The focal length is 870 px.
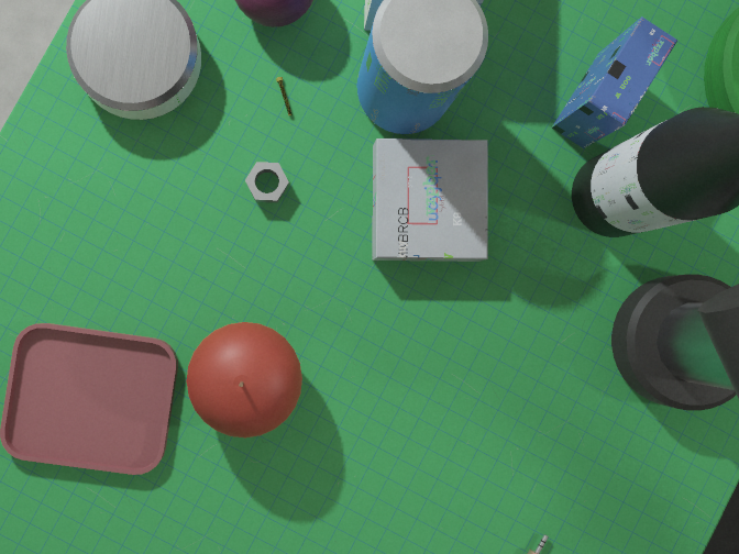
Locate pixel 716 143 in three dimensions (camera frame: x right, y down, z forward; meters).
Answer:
(0.172, -0.066, 0.438)

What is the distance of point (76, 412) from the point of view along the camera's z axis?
576 millimetres

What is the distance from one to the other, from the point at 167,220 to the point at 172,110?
75 millimetres

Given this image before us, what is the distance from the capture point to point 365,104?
0.584 m

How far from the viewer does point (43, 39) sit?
4.719ft

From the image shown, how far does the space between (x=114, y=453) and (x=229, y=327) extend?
12.4cm

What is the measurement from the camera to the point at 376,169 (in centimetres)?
57.6

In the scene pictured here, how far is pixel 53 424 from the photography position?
1.884ft

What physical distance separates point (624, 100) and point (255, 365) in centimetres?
27.9

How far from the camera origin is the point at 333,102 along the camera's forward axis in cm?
60.3

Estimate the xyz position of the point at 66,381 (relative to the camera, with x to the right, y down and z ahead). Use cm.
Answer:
(-20.4, 7.1, 57.6)

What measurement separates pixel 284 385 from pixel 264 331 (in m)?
0.037

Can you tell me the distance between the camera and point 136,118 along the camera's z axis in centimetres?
58.2

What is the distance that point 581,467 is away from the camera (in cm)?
60.9

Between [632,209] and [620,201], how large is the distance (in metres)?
0.011

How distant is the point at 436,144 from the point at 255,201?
0.129 meters

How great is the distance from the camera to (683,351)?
544mm

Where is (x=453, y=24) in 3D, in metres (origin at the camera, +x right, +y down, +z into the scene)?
(0.047, -0.141, 0.488)
